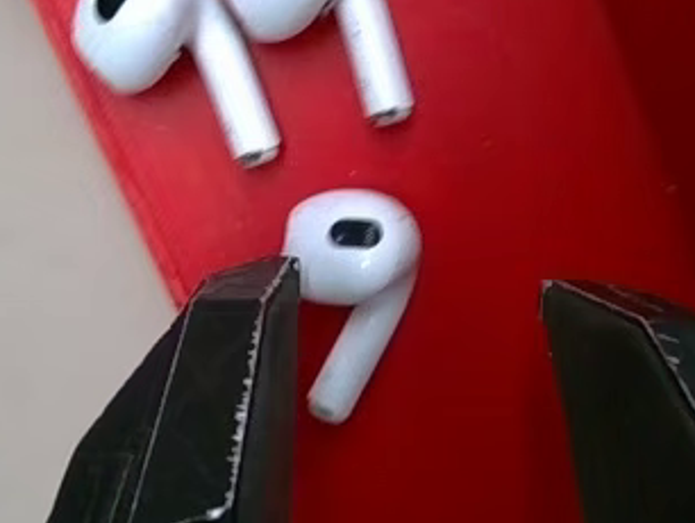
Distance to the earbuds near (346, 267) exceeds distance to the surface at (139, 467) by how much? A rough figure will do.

It's 5 centimetres farther away.

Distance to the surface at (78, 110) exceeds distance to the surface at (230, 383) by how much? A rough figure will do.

It's 4 centimetres farther away.

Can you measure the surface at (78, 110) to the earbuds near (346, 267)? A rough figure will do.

Looks like 4 centimetres.

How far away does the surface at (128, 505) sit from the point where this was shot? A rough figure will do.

6 centimetres from the camera.

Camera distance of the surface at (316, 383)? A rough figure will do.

12 centimetres or so.

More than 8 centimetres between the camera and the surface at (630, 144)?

yes

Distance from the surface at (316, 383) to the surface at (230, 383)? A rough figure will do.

That's roughly 5 centimetres.

